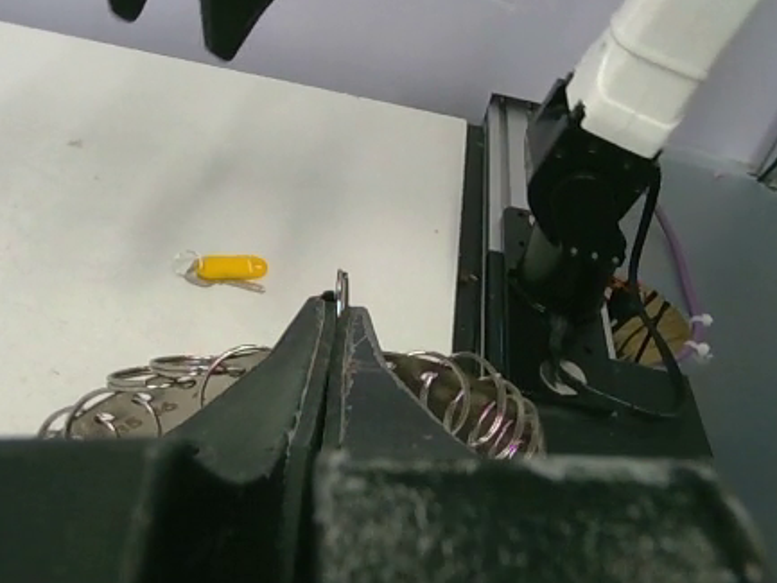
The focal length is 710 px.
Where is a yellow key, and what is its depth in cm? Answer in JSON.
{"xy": [212, 266], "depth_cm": 47.0}
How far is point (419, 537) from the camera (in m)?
0.03
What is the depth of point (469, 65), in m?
0.72
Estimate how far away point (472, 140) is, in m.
0.68
